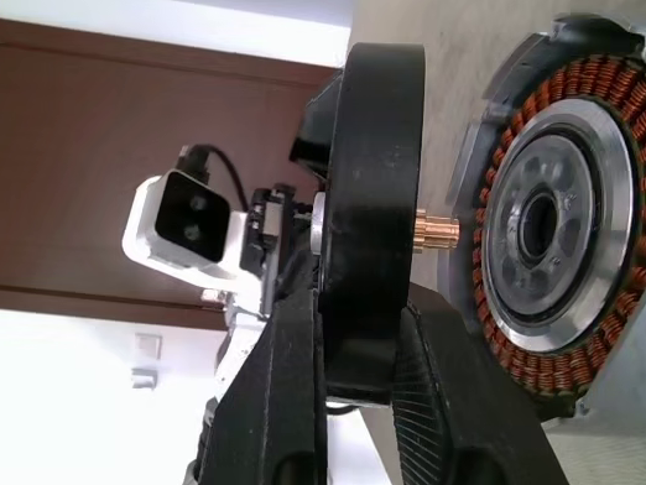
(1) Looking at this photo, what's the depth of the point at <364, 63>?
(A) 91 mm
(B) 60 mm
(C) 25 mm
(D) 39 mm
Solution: (A) 91 mm
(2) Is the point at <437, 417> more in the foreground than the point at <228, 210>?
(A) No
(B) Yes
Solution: (B) Yes
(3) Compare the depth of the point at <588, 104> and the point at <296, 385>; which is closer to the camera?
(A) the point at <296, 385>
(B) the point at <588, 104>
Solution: (A) the point at <296, 385>
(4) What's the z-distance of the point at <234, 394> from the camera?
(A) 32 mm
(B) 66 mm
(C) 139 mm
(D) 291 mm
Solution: (B) 66 mm
